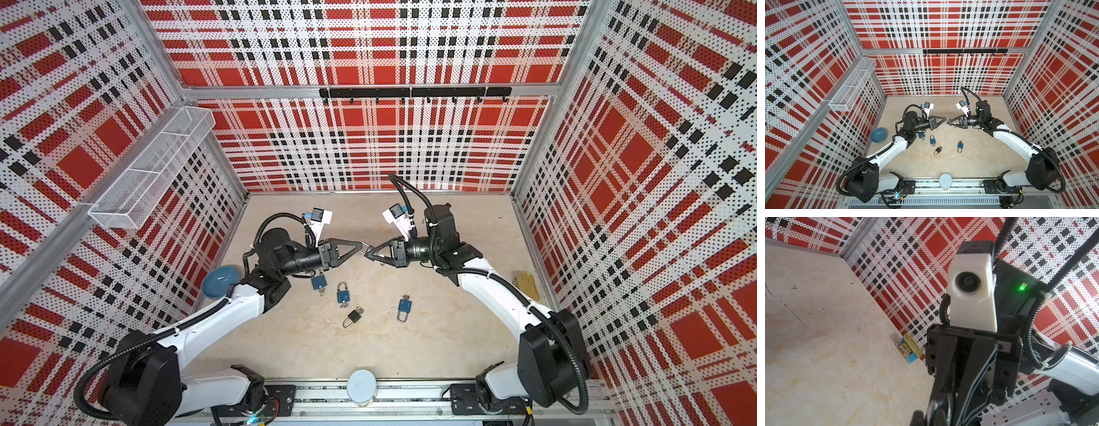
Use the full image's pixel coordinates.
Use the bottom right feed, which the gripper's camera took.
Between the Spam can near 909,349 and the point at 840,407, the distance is 307 mm.
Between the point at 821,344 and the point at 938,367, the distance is 366 mm.
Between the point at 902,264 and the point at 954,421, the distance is 690 mm.
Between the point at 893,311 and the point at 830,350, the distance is 400 mm.
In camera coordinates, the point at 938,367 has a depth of 147 mm.
